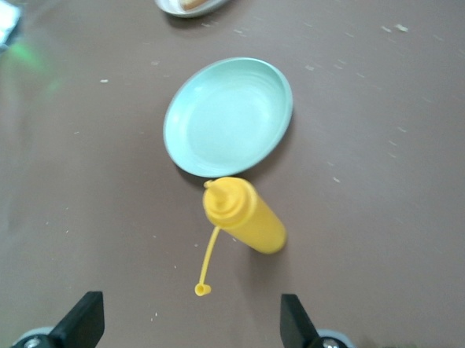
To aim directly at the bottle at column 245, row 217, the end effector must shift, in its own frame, up.
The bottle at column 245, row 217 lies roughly 10.7 centimetres from the fingertips.
